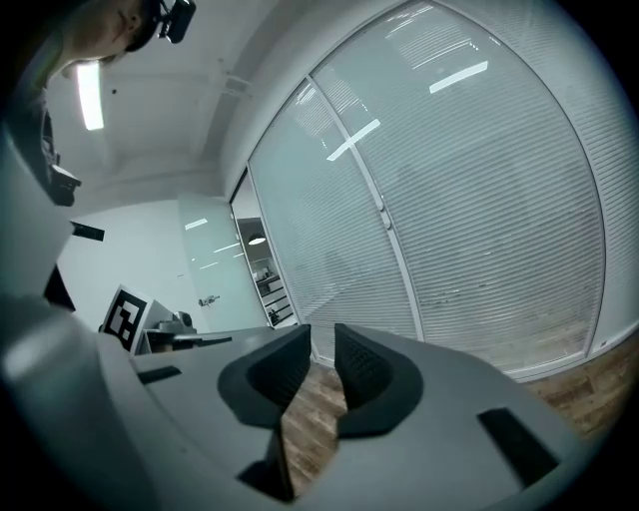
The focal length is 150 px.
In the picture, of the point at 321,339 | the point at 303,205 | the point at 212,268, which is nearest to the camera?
the point at 303,205

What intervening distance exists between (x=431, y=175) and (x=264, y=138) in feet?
4.929

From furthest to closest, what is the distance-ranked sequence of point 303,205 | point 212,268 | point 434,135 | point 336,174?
point 212,268
point 303,205
point 336,174
point 434,135

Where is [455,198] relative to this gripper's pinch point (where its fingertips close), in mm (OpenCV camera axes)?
(600, -297, 400)

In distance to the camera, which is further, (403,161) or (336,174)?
(336,174)

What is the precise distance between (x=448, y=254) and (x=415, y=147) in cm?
52.7

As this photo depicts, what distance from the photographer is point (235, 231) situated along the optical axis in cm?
213.5

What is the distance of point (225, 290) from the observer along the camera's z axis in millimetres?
1884

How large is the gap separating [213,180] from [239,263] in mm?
1471

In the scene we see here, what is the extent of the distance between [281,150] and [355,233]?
975 millimetres

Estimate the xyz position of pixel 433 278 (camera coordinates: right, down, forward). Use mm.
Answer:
(562, 126, 639)

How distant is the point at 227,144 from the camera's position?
1773mm

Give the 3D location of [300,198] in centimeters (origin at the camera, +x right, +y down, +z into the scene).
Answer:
(-15.4, -42.3, 110.3)

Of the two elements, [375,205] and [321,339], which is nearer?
[375,205]

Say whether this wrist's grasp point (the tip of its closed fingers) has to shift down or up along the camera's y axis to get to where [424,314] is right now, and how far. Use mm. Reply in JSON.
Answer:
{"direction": "down", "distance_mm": 278}

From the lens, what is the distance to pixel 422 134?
0.514m

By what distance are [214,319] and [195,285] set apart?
0.526 metres

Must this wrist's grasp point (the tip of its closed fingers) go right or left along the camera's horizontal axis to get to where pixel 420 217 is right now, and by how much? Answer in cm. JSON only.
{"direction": "right", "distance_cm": 48.7}

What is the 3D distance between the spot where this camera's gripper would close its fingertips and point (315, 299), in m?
1.189

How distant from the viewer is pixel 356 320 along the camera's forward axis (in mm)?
995

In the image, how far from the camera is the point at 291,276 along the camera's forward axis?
1.391 meters

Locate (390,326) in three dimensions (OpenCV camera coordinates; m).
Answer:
(0.440, 0.457, 0.837)

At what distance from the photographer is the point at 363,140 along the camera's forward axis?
706 mm

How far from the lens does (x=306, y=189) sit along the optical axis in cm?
105.0

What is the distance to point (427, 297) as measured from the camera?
670 millimetres

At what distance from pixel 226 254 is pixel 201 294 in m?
0.672

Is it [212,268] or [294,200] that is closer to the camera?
[294,200]
